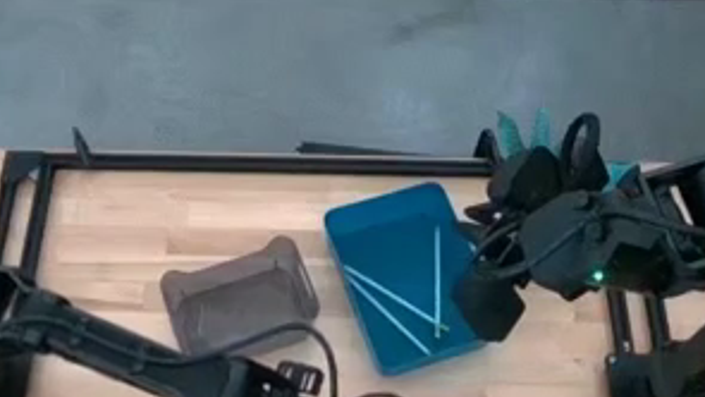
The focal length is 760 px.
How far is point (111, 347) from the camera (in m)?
0.677
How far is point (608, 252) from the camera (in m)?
0.473
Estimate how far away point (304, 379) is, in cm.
87.9
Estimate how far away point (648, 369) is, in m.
0.936
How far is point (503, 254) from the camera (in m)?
0.625
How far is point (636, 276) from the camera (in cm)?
50.6
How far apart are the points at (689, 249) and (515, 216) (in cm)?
11.7
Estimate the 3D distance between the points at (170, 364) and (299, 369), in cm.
22.4
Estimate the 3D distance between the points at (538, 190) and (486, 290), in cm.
8.5
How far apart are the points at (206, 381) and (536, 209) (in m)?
0.328
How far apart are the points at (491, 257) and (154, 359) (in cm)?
31.0
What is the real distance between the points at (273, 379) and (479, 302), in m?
0.242
